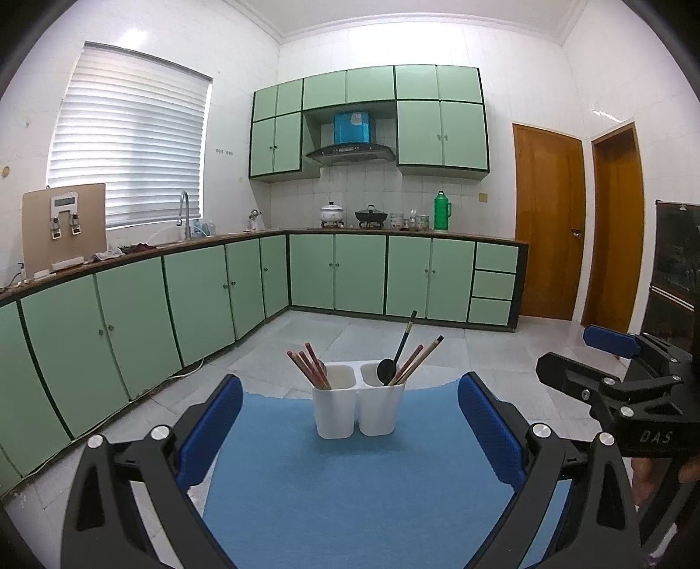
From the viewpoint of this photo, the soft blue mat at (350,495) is 30.9 centimeters away.
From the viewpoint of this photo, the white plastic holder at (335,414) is 39.8 centimeters away.
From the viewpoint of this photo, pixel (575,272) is 210.8 centimeters away.
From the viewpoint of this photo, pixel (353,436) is 43.3 centimeters away.
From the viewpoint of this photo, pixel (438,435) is 42.2 centimeters away.
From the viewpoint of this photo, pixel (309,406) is 51.2 centimeters away.
